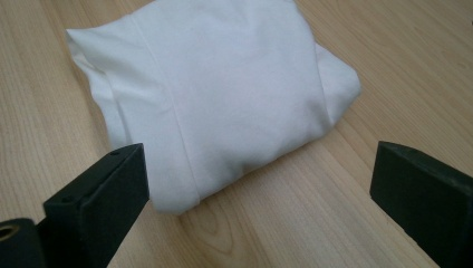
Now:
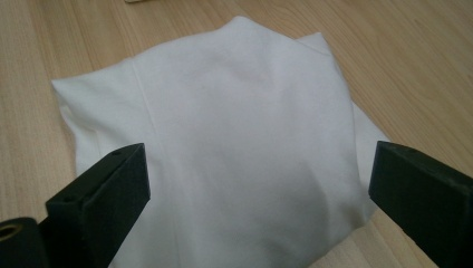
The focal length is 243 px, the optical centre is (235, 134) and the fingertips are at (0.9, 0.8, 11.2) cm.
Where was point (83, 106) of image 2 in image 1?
[95, 48]
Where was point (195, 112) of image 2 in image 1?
[187, 46]
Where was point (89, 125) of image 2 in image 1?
[100, 66]
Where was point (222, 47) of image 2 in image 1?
out of view
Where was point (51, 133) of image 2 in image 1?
[66, 80]
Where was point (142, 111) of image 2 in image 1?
[143, 49]
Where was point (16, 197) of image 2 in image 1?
[43, 126]
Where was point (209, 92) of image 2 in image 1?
[197, 32]
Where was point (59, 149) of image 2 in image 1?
[74, 91]
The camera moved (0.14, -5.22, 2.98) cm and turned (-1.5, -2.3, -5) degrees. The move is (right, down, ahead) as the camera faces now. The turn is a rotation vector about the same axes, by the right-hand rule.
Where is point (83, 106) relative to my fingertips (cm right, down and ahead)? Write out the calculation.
In image 1: (95, 48)
Lens distortion: small
With the camera's turn undone = (95, 48) rotated by (1.5, 2.3, 5) degrees = (114, 31)
Shift in y = 31 - 106 = -75 px
Pixels from centre = 31 - 134 = -103 px
Depth = (focal length · move down - pixels from centre · move ahead) / shift = (243 · (-5.22) - (-103) · 2.98) / (-75) = (-1268.46 - (-306.94)) / (-75) = -961.52 / (-75) = 12.8 cm
Right of the camera = (x - centre x) · depth / focal length = (83 - 235) · 12.8 / 243 = -8.0 cm
Down from the camera = (y - centre y) · depth / focal length = (106 - 134) · 12.8 / 243 = -1.5 cm
From the fingertips = (right, down, depth) - fingertips = (-8.0, -1.5, 12.8) - (0.9, 0.8, 11.2) = (-8.9, -2.3, 1.6) cm
Between the fingers? no
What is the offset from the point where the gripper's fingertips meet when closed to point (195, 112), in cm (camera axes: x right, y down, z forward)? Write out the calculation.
In image 1: (187, 46)
Lens distortion: small
With the camera's turn undone = (187, 46) rotated by (1.5, 2.3, 5) degrees = (205, 36)
Shift in y = 36 - 112 = -76 px
Pixels from centre = 36 - 134 = -98 px
Depth = (focal length · move down - pixels from centre · move ahead) / shift = (243 · (-5.22) - (-98) · 2.98) / (-76) = (-1268.46 - (-292.04)) / (-76) = -976.42 / (-76) = 12.8 cm
Right of the camera = (x - centre x) · depth / focal length = (195 - 235) · 12.8 / 243 = -2.1 cm
Down from the camera = (y - centre y) · depth / focal length = (112 - 134) · 12.8 / 243 = -1.2 cm
From the fingertips = (right, down, depth) - fingertips = (-2.1, -1.2, 12.8) - (0.9, 0.8, 11.2) = (-3.0, -2.0, 1.6) cm
Between the fingers? no
